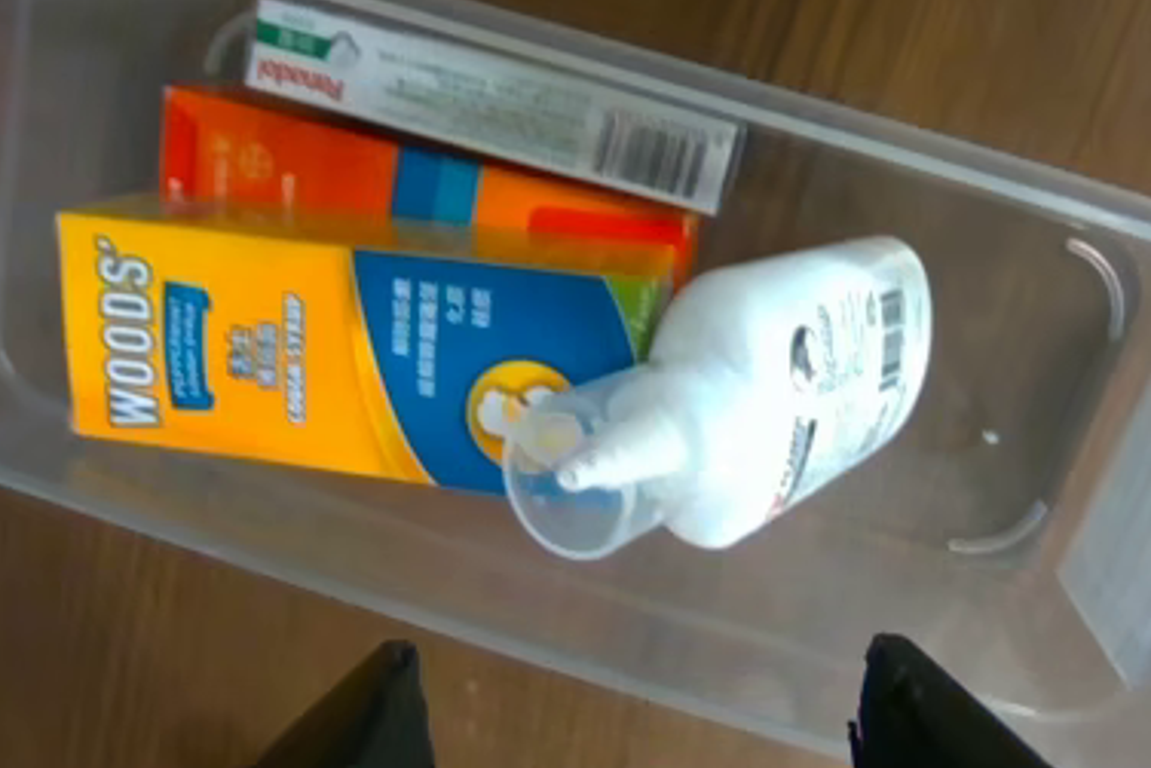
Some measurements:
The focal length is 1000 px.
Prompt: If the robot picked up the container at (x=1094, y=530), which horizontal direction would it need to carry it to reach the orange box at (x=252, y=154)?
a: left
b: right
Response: a

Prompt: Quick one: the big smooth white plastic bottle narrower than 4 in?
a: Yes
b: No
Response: a

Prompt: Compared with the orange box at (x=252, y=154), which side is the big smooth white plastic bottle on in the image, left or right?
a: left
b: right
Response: b

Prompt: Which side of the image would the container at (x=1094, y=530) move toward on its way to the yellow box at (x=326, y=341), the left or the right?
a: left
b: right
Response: a

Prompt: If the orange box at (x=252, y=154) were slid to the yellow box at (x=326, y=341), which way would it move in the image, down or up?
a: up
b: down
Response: b

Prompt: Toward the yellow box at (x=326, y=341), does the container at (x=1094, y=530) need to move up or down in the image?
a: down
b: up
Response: b

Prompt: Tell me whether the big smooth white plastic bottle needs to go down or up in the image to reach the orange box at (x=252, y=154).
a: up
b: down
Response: a

